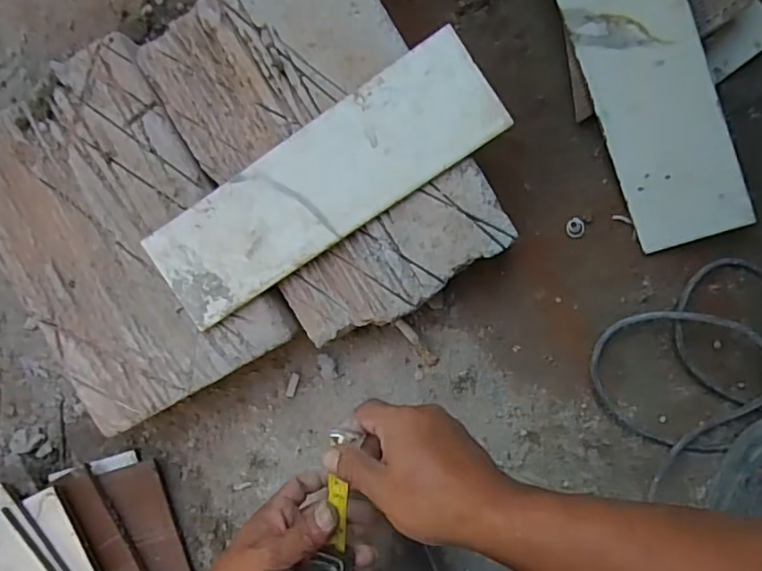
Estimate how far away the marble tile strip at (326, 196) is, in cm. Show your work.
Endpoints: (171, 290), (484, 75)
Physical span ~ 30.6 cm
Apparent span = sqrt((484 - 171)**2 + (290 - 75)**2) = 380 px
Focal length ~ 590 px
Distance from the camera = focal length * physical span / apparent span = 590 * 30.6 / 380 = 47.5 cm
